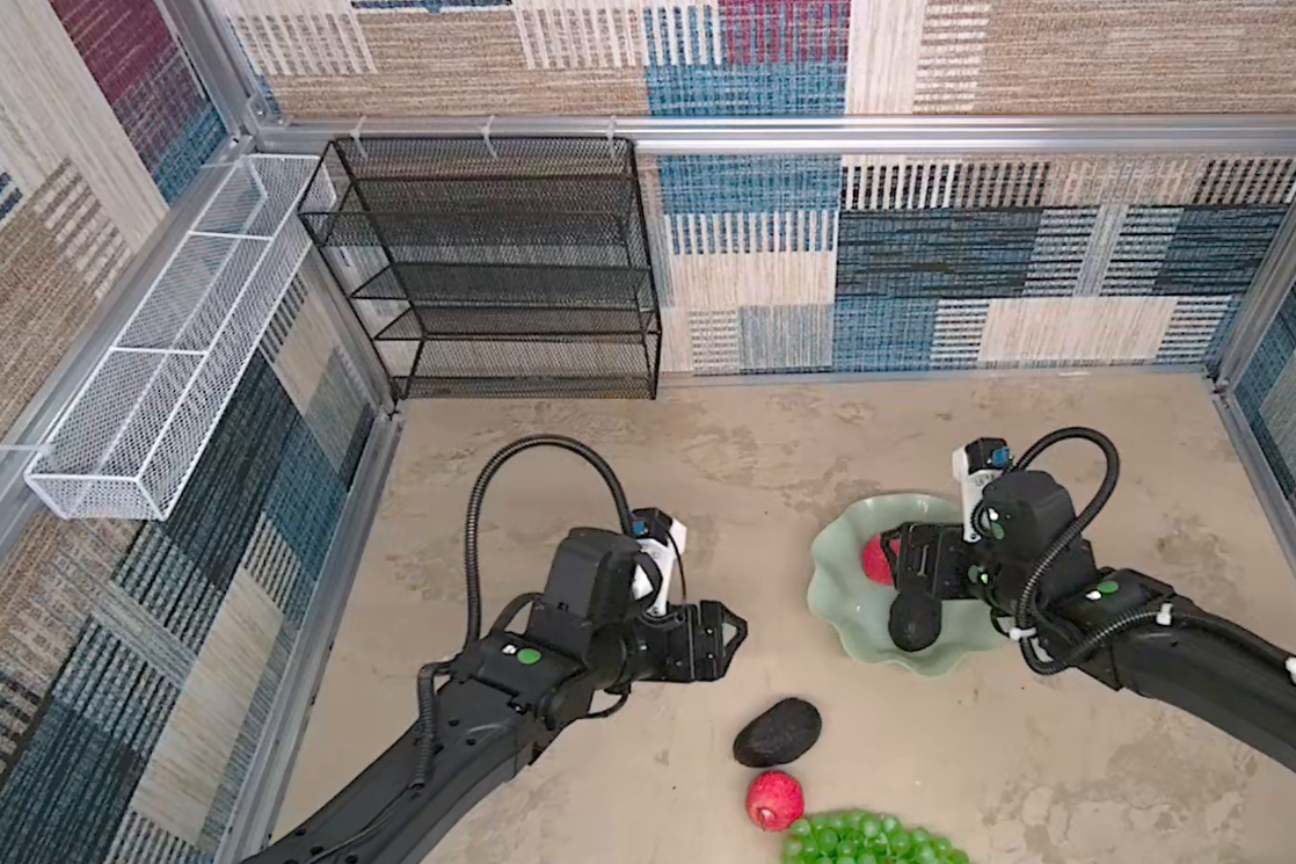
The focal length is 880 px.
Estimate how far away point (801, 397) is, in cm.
121.8
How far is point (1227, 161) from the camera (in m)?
1.034
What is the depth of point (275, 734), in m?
0.978
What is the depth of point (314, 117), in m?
0.954
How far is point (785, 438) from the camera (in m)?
1.168
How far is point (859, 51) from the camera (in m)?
0.915
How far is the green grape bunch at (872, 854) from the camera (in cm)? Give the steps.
Endpoints: (781, 854), (963, 854)
Real size ≈ 17.0 cm
Apparent size = 963 - 781 = 182 px
Depth = focal length * real size / apparent size = 880 * 17.0 / 182 = 82.2 cm
